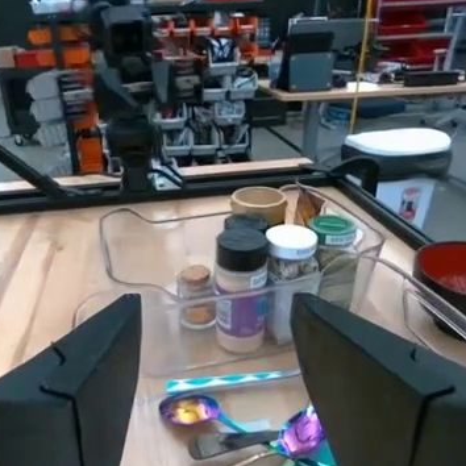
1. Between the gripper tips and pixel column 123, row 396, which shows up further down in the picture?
Pixel column 123, row 396.
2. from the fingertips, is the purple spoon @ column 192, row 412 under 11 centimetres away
No.
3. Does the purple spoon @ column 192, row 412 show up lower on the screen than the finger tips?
Yes.
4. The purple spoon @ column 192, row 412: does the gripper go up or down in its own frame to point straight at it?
Down.
